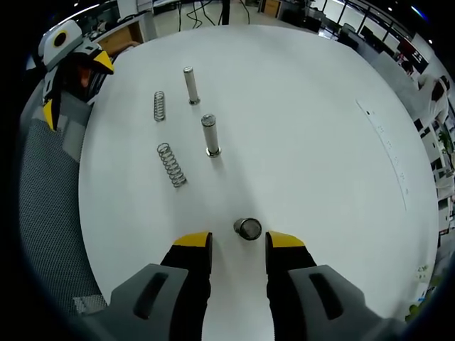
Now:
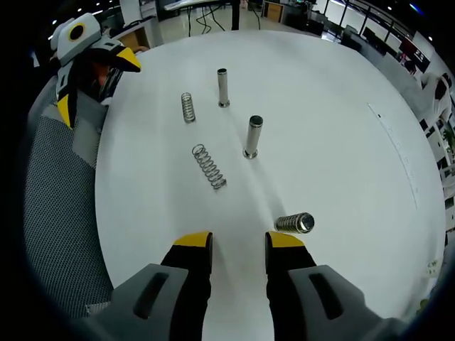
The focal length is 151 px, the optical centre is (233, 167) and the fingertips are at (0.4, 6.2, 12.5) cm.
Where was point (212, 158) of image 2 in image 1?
[175, 157]
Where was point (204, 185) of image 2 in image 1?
[168, 184]
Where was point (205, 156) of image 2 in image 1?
[168, 155]
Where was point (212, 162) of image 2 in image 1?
[174, 160]
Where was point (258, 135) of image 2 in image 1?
[215, 134]
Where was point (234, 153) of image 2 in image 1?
[199, 152]
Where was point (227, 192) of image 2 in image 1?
[191, 190]
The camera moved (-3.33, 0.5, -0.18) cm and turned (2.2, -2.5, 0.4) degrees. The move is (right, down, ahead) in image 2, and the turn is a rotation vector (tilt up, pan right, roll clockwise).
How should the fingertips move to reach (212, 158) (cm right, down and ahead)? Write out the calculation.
Match in image 1: (175, 157)
Lens distortion: too large to triangulate
Estimated depth ≈ 16.8 cm
Right of the camera = (x − centre x) × depth ÷ focal length = (212 − 233) × 16.8 ÷ 151 = -2.3 cm
Down from the camera = (y − centre y) × depth ÷ focal length = (158 − 167) × 16.8 ÷ 151 = -1.0 cm
Offset = (right, down, depth) − fingertips = (-2.3, -1.0, 16.8) − (0.4, 6.2, 12.5) = (-2.7, -7.2, 4.3) cm
Between the fingers? no
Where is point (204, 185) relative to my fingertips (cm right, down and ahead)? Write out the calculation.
Match in image 1: (168, 184)
Lens distortion: too large to triangulate
Estimated depth ≈ 15.6 cm
Right of the camera = (x − centre x) × depth ÷ focal length = (204 − 233) × 15.6 ÷ 151 = -3.0 cm
Down from the camera = (y − centre y) × depth ÷ focal length = (185 − 167) × 15.6 ÷ 151 = 1.9 cm
Offset = (right, down, depth) − fingertips = (-3.0, 1.9, 15.6) − (0.4, 6.2, 12.5) = (-3.4, -4.3, 3.1) cm
Between the fingers? no
